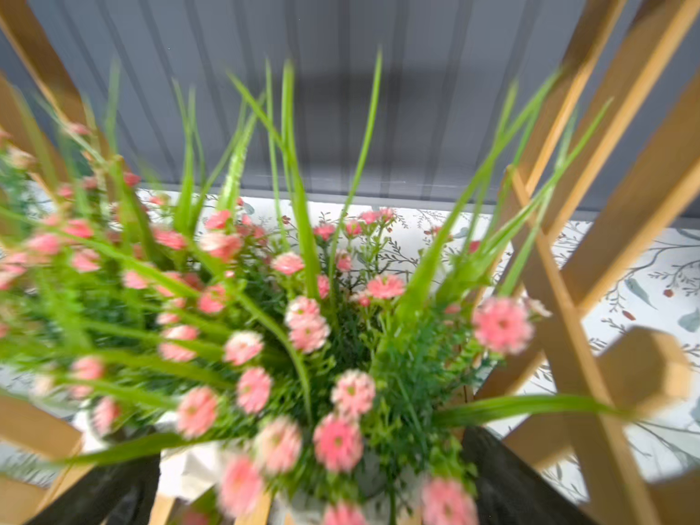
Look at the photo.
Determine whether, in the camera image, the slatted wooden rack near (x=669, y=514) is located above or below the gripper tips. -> Below
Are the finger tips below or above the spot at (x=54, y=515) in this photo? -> Above
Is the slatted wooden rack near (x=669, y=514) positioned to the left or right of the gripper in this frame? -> Right
